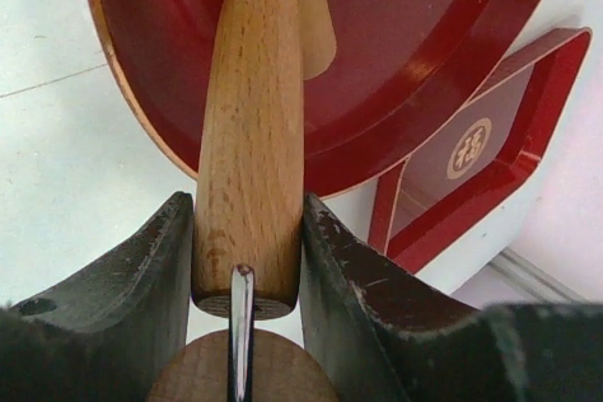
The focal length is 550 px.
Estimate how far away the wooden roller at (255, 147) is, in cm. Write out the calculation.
True span ≈ 2.4 cm
Opposite edges: (201, 145), (302, 150)
Span in the image = √((302 − 201)² + (150 − 145)²) = 101 px
Depth = focal length × true span / span in the image = 550 × 2.4 / 101 = 13.1 cm
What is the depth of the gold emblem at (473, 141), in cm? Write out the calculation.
True span ≈ 5.5 cm
Opposite edges: (449, 178), (487, 120)
Span in the image = √((487 − 449)² + (178 − 120)²) = 69 px
Depth = focal length × true span / span in the image = 550 × 5.5 / 69 = 43.8 cm
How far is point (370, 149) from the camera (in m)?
0.308
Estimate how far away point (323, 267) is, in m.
0.094
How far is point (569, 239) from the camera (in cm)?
64.4
